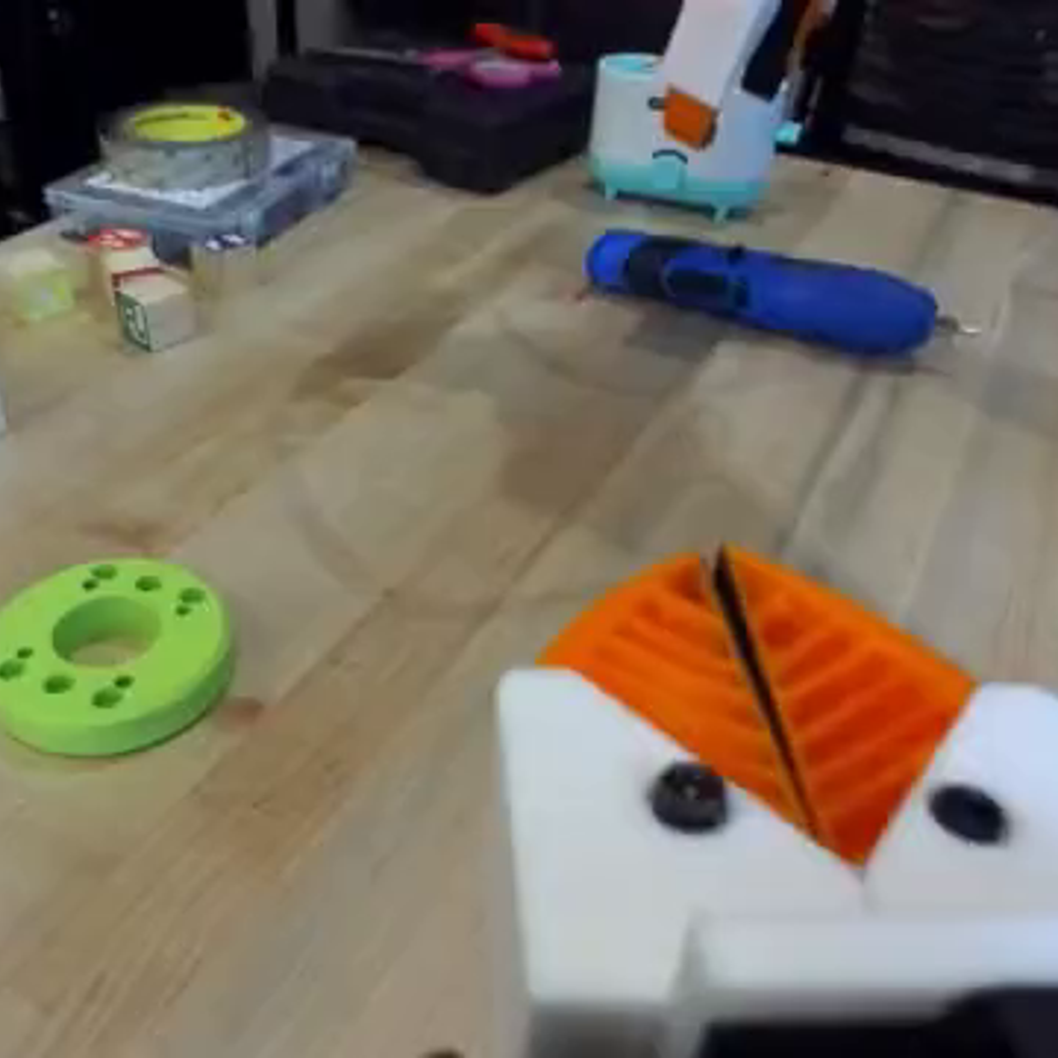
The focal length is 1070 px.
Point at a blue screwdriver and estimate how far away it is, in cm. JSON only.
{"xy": [839, 307], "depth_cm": 60.6}
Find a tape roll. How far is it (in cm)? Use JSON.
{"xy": [180, 145], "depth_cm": 69.0}
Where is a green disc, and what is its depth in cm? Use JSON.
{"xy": [107, 645], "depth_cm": 40.6}
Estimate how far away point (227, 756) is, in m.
0.370
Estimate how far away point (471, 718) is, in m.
0.389
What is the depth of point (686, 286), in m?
0.644
